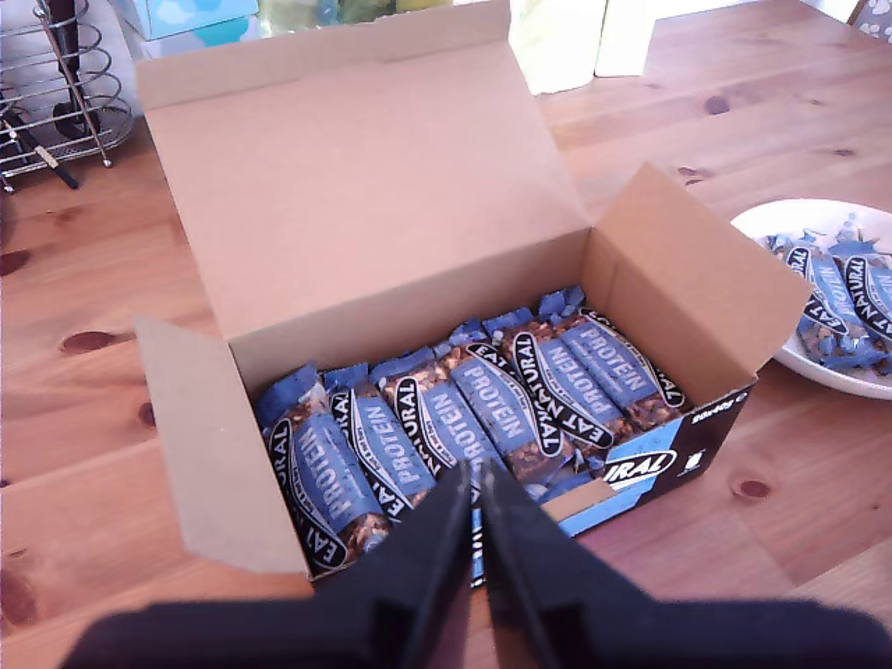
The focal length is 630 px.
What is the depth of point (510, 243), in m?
0.38
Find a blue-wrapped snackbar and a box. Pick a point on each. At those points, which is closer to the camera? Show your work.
Blue-wrapped snackbar: at (397, 474), depth ~ 32.8 cm
Box: at (397, 202), depth ~ 37.0 cm
Compare the depths: 32.8 < 37.0
Answer: blue-wrapped snackbar
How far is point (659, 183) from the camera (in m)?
0.37
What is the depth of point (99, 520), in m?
0.36
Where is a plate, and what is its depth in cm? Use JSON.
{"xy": [825, 216], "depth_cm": 50.2}
